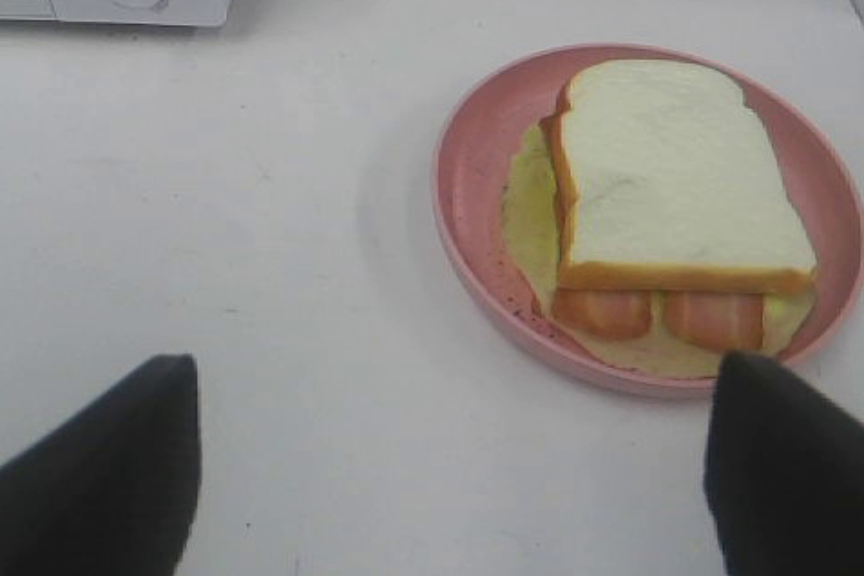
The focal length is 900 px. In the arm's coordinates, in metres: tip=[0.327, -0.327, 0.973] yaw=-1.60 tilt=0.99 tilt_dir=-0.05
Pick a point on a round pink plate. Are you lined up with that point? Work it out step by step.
Round pink plate: pixel (477, 211)
Spot straight below the gripper: below the image
Offset right in the image ~ 0.028 m
Offset up in the image ~ 0.206 m
Image right, in the arm's axes = (cos(yaw), sin(yaw)) = (cos(-1.60), sin(-1.60)) = (-0.029, -1.000)
Image up, in the arm's axes = (-sin(yaw), cos(yaw)) = (1.000, -0.029)
Move = offset right * image right + offset up * image up = 0.028 * (-0.029, -1.000) + 0.206 * (1.000, -0.029) = (0.205, -0.034) m
New position = tip + move = (0.327, -0.327) + (0.205, -0.034) = (0.532, -0.361) m
Distance to move = sqrt(0.205**2 + (-0.034)**2) = 0.208 m
Lined up (within 0.02 m)? 0.208 >= 0.02, so no
